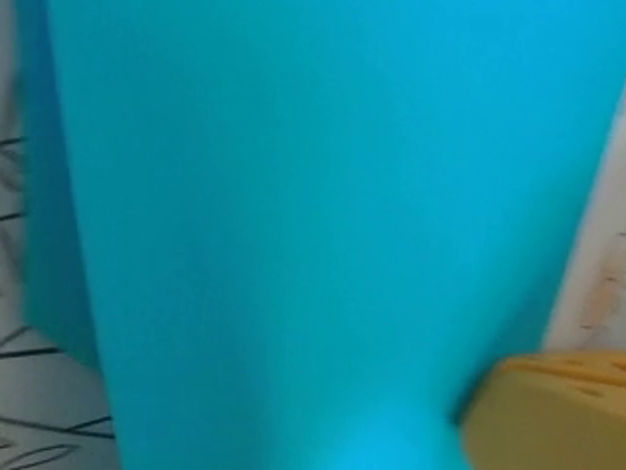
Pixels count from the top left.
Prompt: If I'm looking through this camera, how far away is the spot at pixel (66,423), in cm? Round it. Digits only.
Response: 8

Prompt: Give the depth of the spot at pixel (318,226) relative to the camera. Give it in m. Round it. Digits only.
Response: 0.09

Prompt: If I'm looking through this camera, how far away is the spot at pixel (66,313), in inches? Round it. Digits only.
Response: 3

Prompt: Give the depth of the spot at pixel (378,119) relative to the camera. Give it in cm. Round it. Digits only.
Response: 9

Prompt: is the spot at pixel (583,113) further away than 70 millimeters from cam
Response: yes

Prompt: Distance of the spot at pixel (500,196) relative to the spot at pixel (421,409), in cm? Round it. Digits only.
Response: 3

